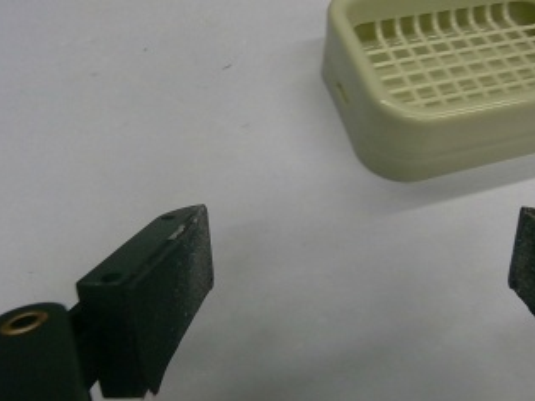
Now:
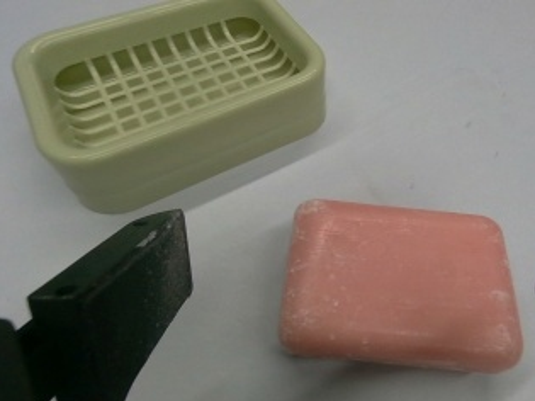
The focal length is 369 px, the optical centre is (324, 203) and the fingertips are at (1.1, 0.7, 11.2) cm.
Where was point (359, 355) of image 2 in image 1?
out of view
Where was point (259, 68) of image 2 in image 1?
out of view
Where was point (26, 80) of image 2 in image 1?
[343, 26]
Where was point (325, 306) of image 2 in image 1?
out of view
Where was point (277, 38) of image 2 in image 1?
out of view
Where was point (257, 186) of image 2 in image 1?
out of view
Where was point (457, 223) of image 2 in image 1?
out of view
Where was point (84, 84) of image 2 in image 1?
[369, 43]
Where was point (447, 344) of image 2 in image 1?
out of view
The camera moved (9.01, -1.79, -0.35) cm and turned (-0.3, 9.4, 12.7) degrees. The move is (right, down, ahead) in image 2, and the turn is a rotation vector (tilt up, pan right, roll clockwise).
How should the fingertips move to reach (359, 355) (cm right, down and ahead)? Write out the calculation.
In image 1: out of view, so can't triangulate
Depth by eye: about 10.8 cm
Right of the camera = (x - centre x) * depth / focal length = (359 - 324) * 10.8 / 369 = 1.0 cm
Down from the camera = (y - centre y) * depth / focal length = (355 - 203) * 10.8 / 369 = 4.4 cm
From the fingertips = (right, down, depth) - fingertips = (1.0, 4.4, 10.8) - (1.1, 0.7, 11.2) = (-0.1, 3.7, -0.4) cm
Between the fingers? no
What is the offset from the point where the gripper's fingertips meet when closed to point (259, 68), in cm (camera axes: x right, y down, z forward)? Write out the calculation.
In image 1: out of view, so can't triangulate
Depth by eye: about 18.9 cm
Right of the camera = (x - centre x) * depth / focal length = (259 - 324) * 18.9 / 369 = -3.3 cm
Down from the camera = (y - centre y) * depth / focal length = (68 - 203) * 18.9 / 369 = -6.9 cm
From the fingertips = (right, down, depth) - fingertips = (-3.3, -6.9, 18.9) - (1.1, 0.7, 11.2) = (-4.4, -7.6, 7.7) cm
Between the fingers? no
